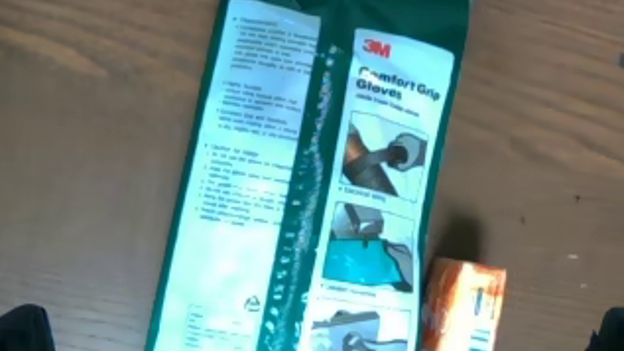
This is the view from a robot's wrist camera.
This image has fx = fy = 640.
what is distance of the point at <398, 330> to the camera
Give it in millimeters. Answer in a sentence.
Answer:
From the viewpoint of this photo, the point at <398, 330> is 329 mm away.
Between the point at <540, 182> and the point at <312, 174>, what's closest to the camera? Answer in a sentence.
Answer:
Between the point at <540, 182> and the point at <312, 174>, the one more in the foreground is the point at <312, 174>.
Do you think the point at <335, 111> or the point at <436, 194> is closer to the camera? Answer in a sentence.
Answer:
Of the point at <335, 111> and the point at <436, 194>, the shallower in depth is the point at <335, 111>.
